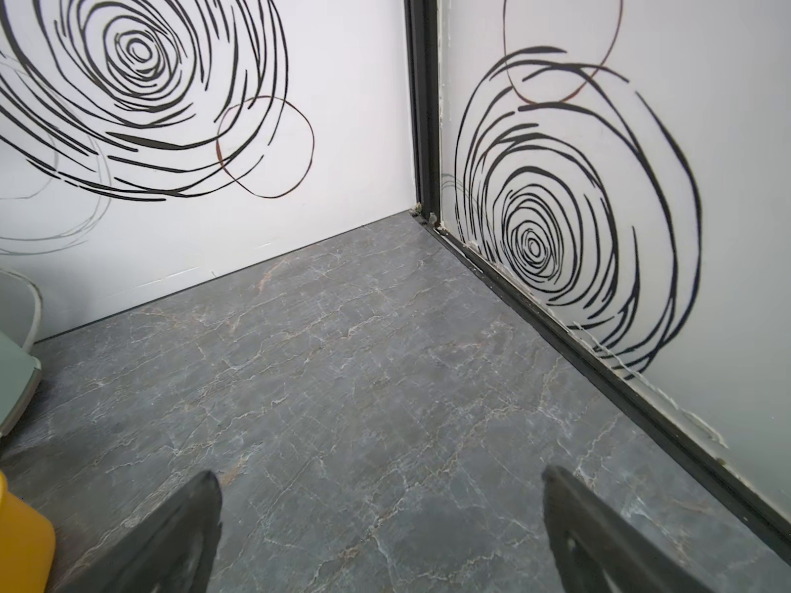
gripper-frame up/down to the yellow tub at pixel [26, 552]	down 5 inches
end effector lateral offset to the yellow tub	left 8 inches
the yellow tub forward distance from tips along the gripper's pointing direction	2 inches
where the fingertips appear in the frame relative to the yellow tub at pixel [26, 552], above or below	above
